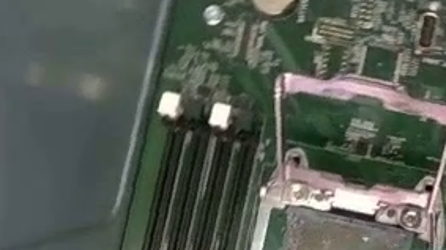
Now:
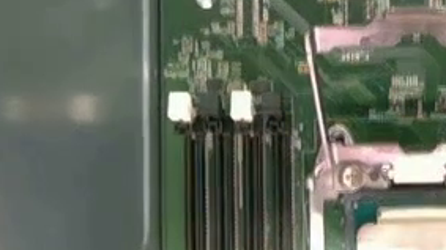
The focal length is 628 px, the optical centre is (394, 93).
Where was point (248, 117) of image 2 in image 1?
[224, 125]
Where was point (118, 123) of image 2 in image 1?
[116, 107]
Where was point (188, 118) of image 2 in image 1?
[174, 115]
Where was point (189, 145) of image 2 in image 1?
[171, 136]
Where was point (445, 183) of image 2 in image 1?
[375, 216]
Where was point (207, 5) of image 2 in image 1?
[213, 23]
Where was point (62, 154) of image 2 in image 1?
[65, 127]
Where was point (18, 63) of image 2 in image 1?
[48, 52]
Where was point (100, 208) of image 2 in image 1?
[84, 174]
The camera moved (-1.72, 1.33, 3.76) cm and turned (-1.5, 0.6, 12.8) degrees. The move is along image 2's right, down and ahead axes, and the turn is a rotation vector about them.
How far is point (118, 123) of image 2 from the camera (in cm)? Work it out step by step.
Same point in image 1: (116, 107)
Lens distortion: small
Without the rotation = (116, 107) rotated by (1.5, -0.6, -12.8) degrees = (117, 153)
Disparity in y = 153 − 123 = 30 px
Pixels from centre = 153 − 93 = 60 px
Depth = (focal length × move down − pixels from centre × move ahead) ÷ disparity = (628 × 1.33 − 60 × 3.76) ÷ 30 = (835.24 − 225.6) ÷ 30 = 609.64 ÷ 30 = 20.3 cm
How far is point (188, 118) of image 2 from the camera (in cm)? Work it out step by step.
Same point in image 1: (174, 115)
Lens distortion: small
Without the rotation = (174, 115) rotated by (1.5, -0.6, -12.8) degrees = (176, 148)
Disparity in y = 148 − 118 = 30 px
Pixels from centre = 148 − 93 = 55 px
Depth = (focal length × move down − pixels from centre × move ahead) ÷ disparity = (628 × 1.33 − 55 × 3.76) ÷ 30 = (835.24 − 206.8) ÷ 30 = 628.44 ÷ 30 = 20.9 cm
